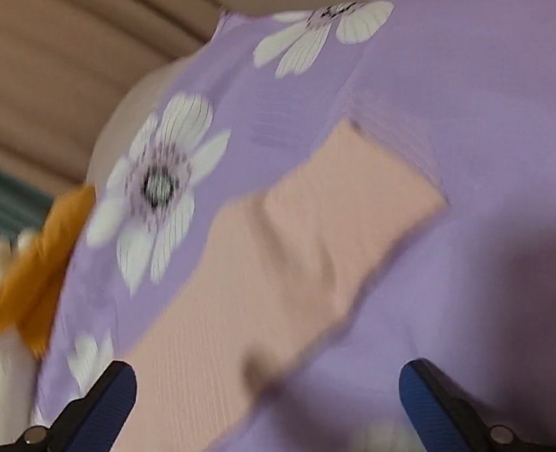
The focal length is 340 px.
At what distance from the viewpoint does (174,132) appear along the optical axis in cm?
41.2

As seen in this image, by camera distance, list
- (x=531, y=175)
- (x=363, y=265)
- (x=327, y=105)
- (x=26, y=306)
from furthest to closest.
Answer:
(x=26, y=306), (x=327, y=105), (x=363, y=265), (x=531, y=175)

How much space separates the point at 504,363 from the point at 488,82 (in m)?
0.144

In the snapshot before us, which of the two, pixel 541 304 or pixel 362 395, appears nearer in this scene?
pixel 541 304

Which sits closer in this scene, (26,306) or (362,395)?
(362,395)

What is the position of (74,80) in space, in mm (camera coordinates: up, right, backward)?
(530, -690, -927)

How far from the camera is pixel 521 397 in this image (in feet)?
0.263

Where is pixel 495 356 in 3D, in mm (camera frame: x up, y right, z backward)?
(-44, 79, -95)

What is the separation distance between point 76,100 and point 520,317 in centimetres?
126.0

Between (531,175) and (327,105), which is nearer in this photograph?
(531,175)

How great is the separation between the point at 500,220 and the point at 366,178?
0.085m

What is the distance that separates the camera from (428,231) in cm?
14.3

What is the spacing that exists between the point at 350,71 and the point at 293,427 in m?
0.263

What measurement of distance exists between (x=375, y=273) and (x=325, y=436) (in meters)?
0.081

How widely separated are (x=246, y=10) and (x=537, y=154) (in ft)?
3.853

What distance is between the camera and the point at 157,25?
991mm

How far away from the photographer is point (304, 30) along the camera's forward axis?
1.181 ft

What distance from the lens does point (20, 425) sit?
424 mm

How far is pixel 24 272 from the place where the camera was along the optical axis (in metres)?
0.433

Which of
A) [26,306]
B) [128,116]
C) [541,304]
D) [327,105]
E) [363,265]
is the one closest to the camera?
[541,304]

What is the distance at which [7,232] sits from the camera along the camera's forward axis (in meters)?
0.959

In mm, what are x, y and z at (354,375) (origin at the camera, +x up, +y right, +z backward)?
(-66, 35, -137)

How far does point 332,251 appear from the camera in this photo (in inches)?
7.08
